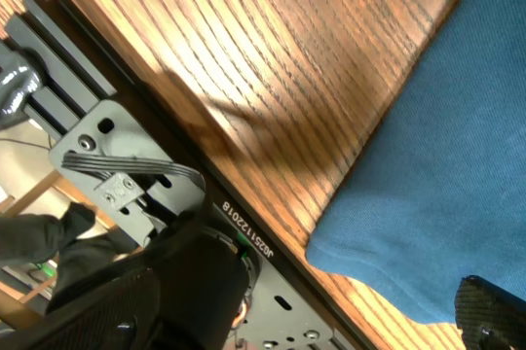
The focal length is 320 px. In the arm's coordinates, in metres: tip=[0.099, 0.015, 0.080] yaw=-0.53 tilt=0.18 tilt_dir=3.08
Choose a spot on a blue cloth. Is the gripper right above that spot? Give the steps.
Blue cloth: at (478, 194)
Where the gripper would land: (336, 152)
Error right in the image ≈ 0.078 m
Error up in the image ≈ -0.017 m
Image right, in the arm's axes = (cos(yaw), sin(yaw)) = (cos(-0.53), sin(-0.53)) = (0.863, -0.506)
Image up, in the arm's axes = (-sin(yaw), cos(yaw)) = (0.506, 0.863)
Move = error right × image right + error up × image up = 0.078 × (0.863, -0.506) + (-0.017) × (0.506, 0.863) = (0.059, -0.054) m
New position = tip + move = (0.099, 0.015) + (0.059, -0.054) = (0.158, -0.039) m
Length of the move = √(0.059² + (-0.054)²) = 0.080 m
Lined up (within 0.02 m)? 0.080 ≥ 0.02, so no
